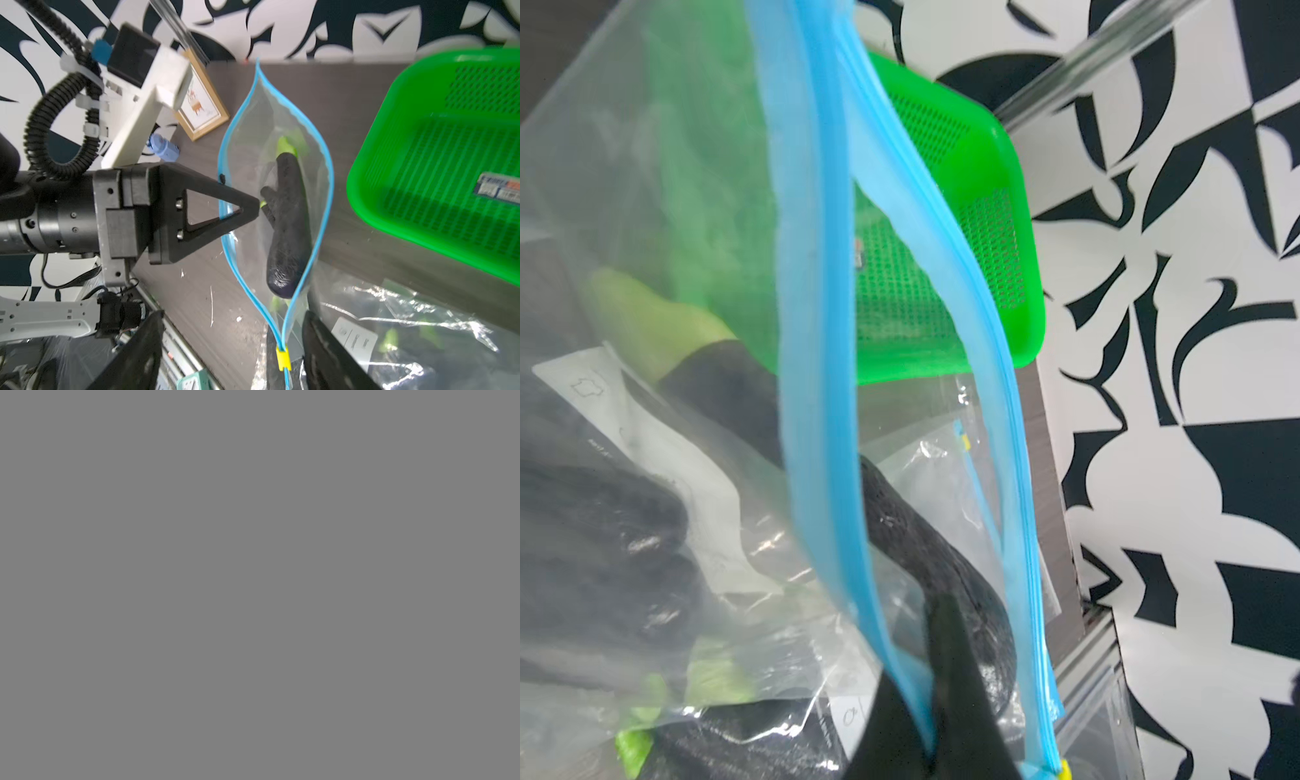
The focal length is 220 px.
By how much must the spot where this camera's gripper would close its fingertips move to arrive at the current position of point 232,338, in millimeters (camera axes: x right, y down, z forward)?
(-50, 226, 354)

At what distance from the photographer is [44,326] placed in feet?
1.116

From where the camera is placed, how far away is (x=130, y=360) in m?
0.057

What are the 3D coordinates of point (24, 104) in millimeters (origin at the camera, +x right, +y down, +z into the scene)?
(-588, -213, 483)

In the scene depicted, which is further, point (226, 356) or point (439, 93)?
point (226, 356)

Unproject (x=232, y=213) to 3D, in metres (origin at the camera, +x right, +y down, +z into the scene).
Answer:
(-0.023, 0.014, 0.172)

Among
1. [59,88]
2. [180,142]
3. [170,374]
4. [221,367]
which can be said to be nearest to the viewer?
[170,374]

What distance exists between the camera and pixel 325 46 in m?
0.543

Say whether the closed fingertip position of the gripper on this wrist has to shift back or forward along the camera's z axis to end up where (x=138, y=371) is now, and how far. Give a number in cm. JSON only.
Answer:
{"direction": "back", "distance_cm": 3.6}

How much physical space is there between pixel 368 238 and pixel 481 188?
15.8 cm

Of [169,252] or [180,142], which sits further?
[180,142]

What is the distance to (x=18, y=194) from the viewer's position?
4.49 inches

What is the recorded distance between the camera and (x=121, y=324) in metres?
0.478

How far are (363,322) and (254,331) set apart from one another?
0.213 m

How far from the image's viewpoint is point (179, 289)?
54.4 centimetres

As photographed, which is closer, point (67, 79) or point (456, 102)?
point (67, 79)

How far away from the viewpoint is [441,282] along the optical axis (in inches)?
13.58

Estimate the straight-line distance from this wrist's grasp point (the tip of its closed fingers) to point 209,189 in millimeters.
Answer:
87

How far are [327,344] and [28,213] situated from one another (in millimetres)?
177

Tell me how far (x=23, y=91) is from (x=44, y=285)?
1.795 ft

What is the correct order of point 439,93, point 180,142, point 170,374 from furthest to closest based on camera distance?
point 180,142 > point 439,93 > point 170,374

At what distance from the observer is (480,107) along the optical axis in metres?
0.364

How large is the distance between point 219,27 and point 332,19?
33.3 centimetres

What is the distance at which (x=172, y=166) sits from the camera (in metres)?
0.141

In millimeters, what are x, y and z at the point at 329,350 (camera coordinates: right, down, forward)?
(22, 46, 72)

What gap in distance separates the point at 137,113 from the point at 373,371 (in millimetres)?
359

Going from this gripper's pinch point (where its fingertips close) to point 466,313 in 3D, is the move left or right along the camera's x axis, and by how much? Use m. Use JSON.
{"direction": "right", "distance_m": 0.280}
